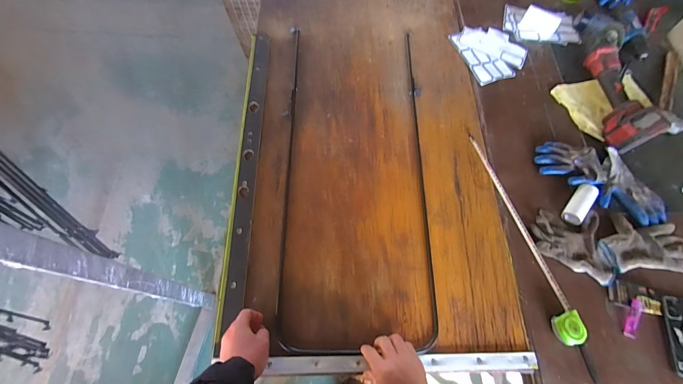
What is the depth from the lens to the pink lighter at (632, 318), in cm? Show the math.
Opposite edges: (639, 299), (627, 337)
Actual span across the line of sight ~ 8.5 cm
Apparent span = sqrt((639 - 627)**2 + (337 - 299)**2) = 40 px
Focal length ~ 310 px
Distance = focal length * actual span / apparent span = 310 * 8.5 / 40 = 65.9 cm
